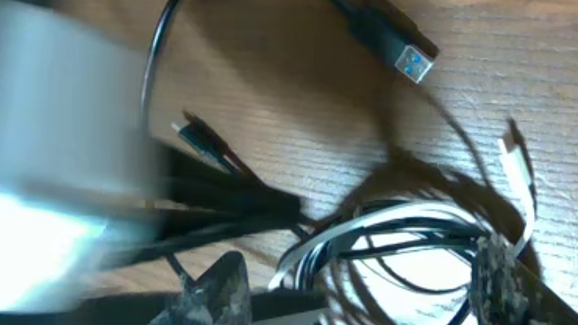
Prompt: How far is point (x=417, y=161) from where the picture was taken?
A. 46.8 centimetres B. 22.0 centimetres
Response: B

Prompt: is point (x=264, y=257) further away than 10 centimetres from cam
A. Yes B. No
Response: A

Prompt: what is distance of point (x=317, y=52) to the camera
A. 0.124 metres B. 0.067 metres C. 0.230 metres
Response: C

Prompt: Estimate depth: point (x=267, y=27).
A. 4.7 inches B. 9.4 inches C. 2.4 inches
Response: B

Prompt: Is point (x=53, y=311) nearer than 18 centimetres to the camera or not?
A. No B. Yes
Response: B

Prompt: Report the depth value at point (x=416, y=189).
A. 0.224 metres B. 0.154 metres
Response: A

